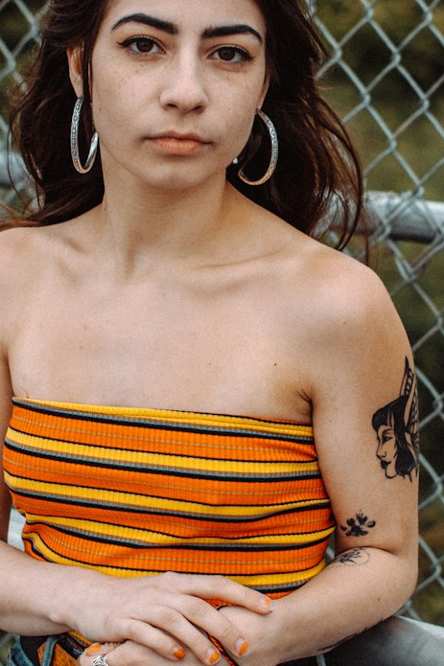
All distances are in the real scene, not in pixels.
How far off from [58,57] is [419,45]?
6.55m

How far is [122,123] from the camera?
4.05 ft

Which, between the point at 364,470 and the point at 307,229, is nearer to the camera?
the point at 364,470

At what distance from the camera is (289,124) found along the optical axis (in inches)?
55.8

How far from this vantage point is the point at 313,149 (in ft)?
4.70

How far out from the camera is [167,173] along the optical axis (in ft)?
4.05

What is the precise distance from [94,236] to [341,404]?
0.33m

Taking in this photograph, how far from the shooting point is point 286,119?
142cm

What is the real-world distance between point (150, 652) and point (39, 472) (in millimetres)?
218

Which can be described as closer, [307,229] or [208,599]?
[208,599]

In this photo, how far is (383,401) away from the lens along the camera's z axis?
4.06ft

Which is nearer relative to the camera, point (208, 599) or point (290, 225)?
point (208, 599)

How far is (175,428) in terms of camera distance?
1.22 metres

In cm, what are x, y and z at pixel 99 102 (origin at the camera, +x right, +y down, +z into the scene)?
(-12, -22, 126)

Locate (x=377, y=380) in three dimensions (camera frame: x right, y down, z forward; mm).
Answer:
(140, 43, 1233)

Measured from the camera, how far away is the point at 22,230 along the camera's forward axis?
4.60ft

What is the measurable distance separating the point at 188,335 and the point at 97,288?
0.12 m

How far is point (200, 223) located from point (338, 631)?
397 millimetres

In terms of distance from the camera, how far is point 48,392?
1301 millimetres

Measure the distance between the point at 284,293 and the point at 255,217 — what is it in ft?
0.41

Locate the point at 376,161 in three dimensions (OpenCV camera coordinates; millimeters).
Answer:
(244, -271, 2127)
